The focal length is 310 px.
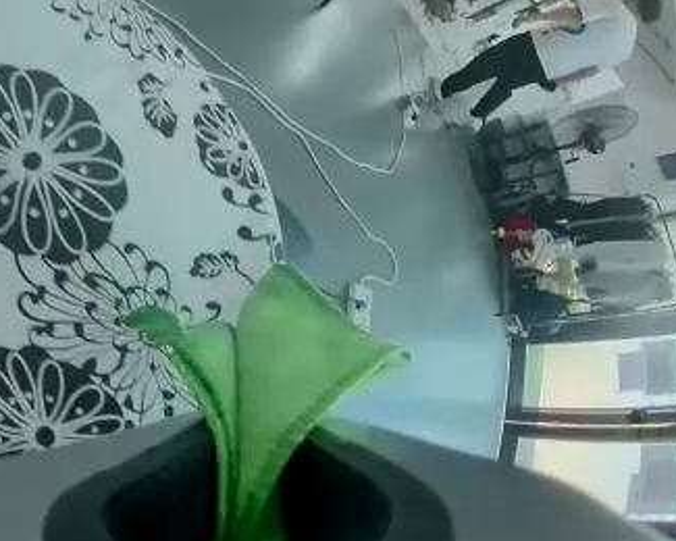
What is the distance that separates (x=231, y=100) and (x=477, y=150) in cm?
275.2

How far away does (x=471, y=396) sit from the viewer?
1864 mm

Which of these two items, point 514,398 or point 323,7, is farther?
point 514,398

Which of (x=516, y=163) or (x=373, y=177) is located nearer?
(x=373, y=177)

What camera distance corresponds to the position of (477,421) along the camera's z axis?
1.958 m

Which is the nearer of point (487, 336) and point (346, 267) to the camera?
point (346, 267)

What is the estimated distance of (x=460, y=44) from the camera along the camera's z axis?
459.9cm

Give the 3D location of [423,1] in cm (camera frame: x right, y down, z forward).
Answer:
(161.1, -421.6, 419.0)

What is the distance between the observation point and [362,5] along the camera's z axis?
1.534 metres

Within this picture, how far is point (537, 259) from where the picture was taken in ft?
8.306

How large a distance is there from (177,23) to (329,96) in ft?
1.921

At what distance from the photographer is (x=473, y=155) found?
8.778 ft

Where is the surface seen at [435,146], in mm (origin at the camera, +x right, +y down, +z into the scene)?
(612, -733, 1862)

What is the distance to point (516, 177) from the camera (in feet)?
9.360

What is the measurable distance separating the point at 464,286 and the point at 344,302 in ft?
3.899

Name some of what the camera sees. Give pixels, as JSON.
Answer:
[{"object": "cloth", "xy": [267, 375]}, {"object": "seat", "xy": [5, 188]}]

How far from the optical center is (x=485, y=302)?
7.350ft

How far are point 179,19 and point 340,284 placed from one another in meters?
0.862
